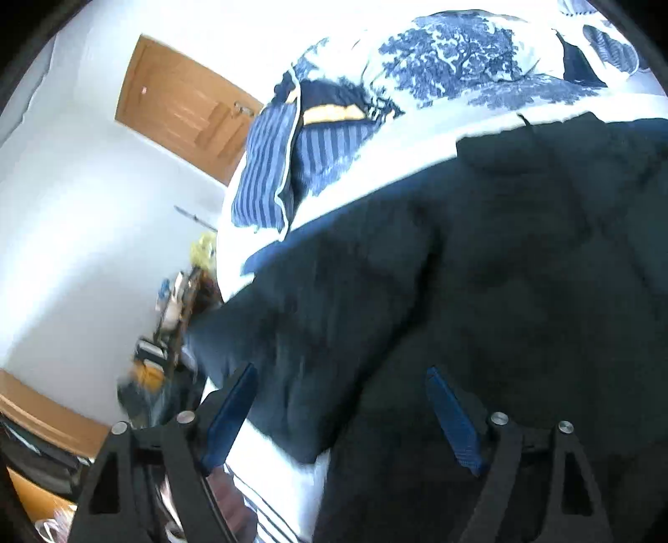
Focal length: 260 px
In this picture, how far from the camera is the surface at (464, 222)? No need to be exact. Answer in a sentence. Answer: The surface at (464, 222) has a depth from the camera of 0.24 m.
Does the surface at (124, 234) appear deeper in the image than the surface at (530, 249)? Answer: Yes
Work out how much farther the surface at (228, 132) lies from the camera than the surface at (473, 109) does. No need to be exact. Answer in a sentence. Answer: How much farther the surface at (228, 132) is than the surface at (473, 109) from the camera: 1.29 m.
Depth of the surface at (270, 457) from the viewer? No need to be exact. Answer in a sentence. Answer: The depth of the surface at (270, 457) is 0.34 m.
Is the separation between the surface at (237, 108) and the camera under 3 m? Answer: Yes
